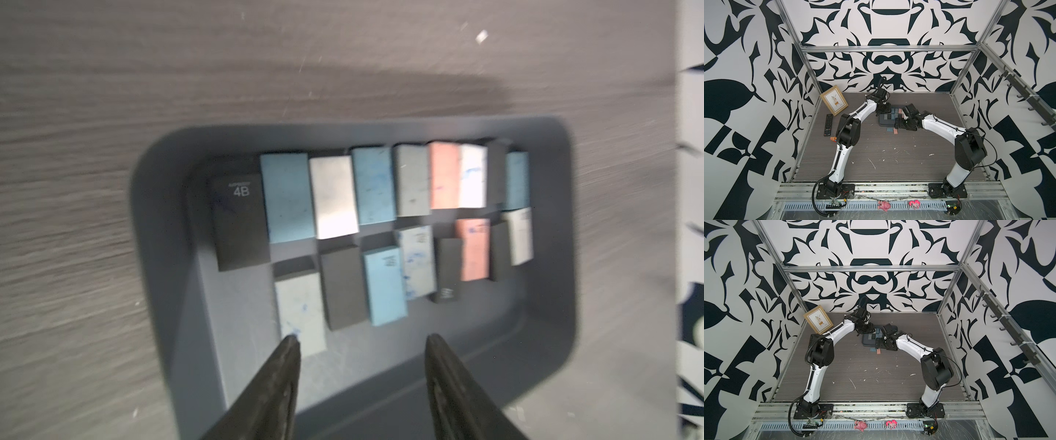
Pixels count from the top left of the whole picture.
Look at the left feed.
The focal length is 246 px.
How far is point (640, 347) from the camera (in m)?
0.347
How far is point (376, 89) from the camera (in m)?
0.167
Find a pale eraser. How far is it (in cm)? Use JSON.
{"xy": [301, 309], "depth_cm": 14.4}
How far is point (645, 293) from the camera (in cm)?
34.8
